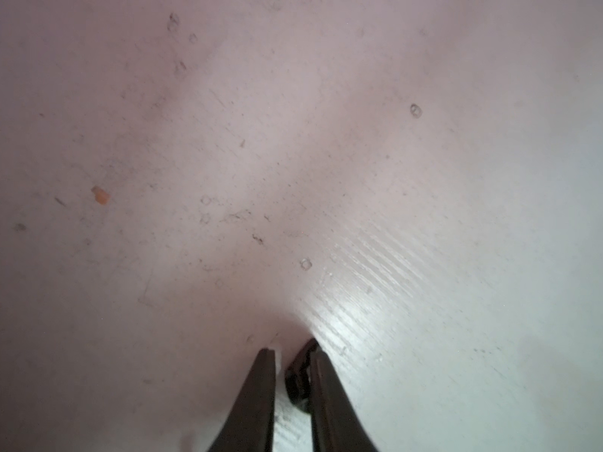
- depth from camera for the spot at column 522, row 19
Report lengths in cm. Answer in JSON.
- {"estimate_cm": 11.8}
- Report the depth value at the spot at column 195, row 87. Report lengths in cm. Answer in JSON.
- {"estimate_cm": 8.9}
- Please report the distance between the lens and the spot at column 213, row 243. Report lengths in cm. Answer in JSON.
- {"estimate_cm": 9.1}
